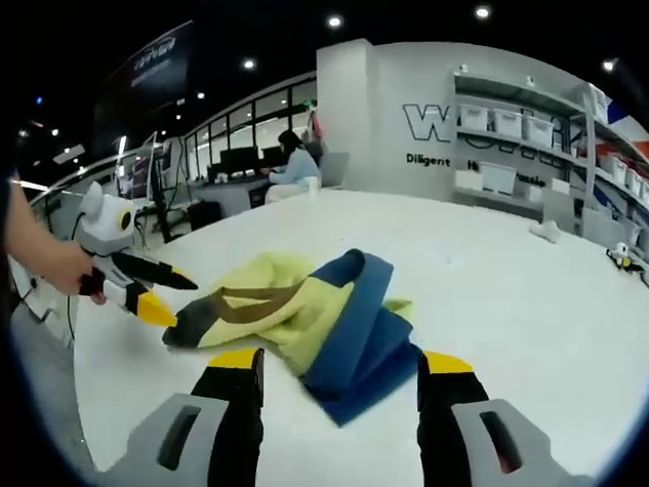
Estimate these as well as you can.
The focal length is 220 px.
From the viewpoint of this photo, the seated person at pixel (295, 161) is 7 feet away.
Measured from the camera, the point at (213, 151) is 17 feet away.
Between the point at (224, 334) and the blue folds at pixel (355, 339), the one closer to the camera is the blue folds at pixel (355, 339).
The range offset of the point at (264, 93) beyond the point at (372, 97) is 5 feet.
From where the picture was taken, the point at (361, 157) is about 8 feet away.
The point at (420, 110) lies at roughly 7 feet from the camera.
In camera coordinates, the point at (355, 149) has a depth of 8 feet.
